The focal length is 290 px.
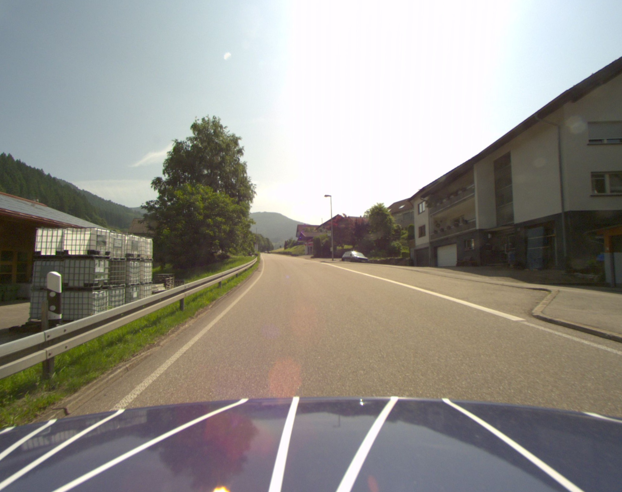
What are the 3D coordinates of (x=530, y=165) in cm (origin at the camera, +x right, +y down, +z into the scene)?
(1352, -496, 1892)

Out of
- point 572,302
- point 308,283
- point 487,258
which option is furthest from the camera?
point 487,258

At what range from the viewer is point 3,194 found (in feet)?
79.4

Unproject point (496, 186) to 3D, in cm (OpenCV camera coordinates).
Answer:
(1377, -443, 2264)

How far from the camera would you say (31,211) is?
1937 centimetres

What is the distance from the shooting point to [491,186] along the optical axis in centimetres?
2268

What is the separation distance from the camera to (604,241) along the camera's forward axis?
12978mm

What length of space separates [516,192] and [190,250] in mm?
25618

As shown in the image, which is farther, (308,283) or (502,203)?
(502,203)

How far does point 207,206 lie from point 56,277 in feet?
65.5

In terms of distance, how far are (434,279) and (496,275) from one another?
13.6ft

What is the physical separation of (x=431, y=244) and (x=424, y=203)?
5.64m

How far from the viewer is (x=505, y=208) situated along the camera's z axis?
2159 centimetres

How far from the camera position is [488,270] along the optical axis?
19940mm

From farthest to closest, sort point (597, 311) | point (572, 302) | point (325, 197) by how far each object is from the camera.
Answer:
point (325, 197), point (572, 302), point (597, 311)

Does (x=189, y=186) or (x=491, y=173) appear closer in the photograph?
(x=491, y=173)

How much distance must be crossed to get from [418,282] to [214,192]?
27723 millimetres

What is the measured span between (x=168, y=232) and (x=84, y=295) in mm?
14634

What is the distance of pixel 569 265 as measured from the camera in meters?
16.0

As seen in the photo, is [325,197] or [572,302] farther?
[325,197]

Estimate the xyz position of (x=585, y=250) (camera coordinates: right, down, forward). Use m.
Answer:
(14.10, 0.22, 15.82)

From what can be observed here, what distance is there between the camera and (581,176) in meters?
16.2

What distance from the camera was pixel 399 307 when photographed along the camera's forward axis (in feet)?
27.1
